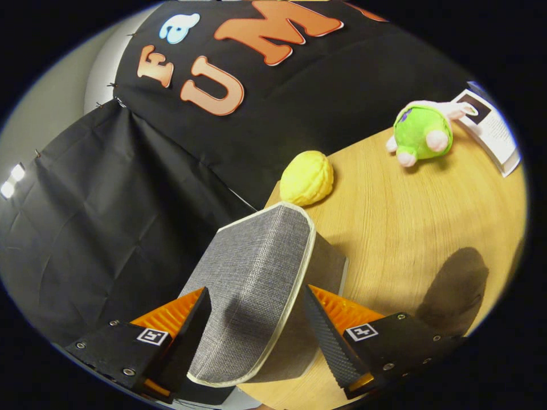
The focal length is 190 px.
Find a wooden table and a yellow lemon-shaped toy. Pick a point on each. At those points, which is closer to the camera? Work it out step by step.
Wooden table: pixel (399, 228), depth ≈ 24.1 cm
Yellow lemon-shaped toy: pixel (306, 177), depth ≈ 43.7 cm
Compare the depths: 24.1 < 43.7
Closer to the camera: wooden table
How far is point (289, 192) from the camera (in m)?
0.472
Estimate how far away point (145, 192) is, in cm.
79.9
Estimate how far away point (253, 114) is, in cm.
66.0
